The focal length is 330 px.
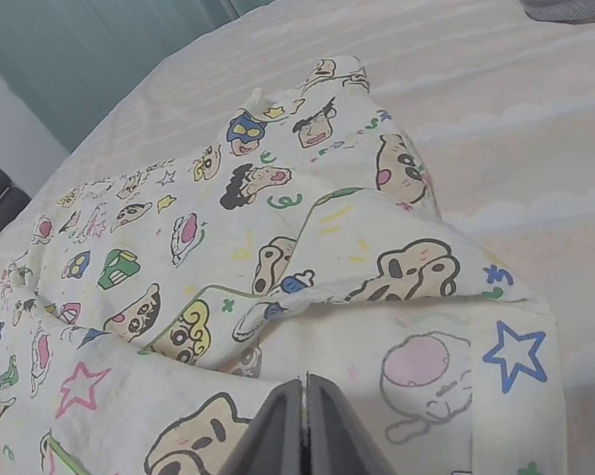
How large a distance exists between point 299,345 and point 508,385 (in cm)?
8.6

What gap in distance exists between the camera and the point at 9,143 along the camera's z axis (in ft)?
5.530

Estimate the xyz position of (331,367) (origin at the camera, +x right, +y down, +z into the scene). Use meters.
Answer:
(0.014, 0.054, 0.134)

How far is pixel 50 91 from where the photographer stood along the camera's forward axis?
1.679 metres

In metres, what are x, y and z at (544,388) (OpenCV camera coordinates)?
(0.084, 0.053, 0.094)

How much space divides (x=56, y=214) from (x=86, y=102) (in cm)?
177.9

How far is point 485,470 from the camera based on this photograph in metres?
0.086

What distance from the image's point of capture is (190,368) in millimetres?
145

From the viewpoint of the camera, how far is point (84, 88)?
1669 mm

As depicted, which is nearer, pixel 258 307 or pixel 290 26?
pixel 258 307

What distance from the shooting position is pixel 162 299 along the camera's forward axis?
0.214 metres

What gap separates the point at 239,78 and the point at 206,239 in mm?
372

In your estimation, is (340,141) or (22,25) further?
(22,25)

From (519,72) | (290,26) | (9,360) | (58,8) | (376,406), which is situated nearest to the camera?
(376,406)

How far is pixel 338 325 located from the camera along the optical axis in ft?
0.467

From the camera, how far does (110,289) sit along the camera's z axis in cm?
24.0

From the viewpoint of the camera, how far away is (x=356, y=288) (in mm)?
136

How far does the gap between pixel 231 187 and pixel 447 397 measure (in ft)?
0.685

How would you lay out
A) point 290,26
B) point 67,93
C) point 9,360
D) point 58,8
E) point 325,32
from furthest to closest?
1. point 67,93
2. point 58,8
3. point 290,26
4. point 325,32
5. point 9,360

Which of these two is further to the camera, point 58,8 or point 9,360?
point 58,8

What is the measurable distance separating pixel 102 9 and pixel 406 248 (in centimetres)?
192.9

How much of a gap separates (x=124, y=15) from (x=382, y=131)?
5.840 feet

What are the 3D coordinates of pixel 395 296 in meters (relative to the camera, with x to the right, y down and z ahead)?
(0.039, 0.023, 0.128)
